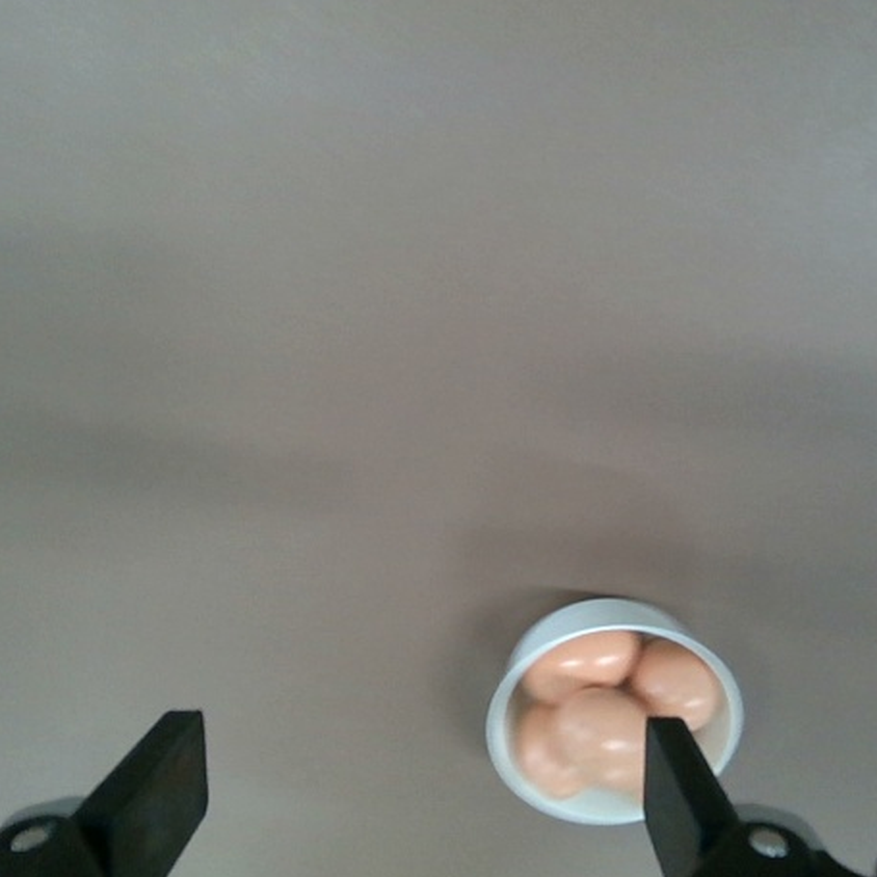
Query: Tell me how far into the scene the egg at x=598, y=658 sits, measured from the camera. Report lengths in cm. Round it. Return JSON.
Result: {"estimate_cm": 35}
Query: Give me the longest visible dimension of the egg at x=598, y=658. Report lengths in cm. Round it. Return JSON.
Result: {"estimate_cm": 6}
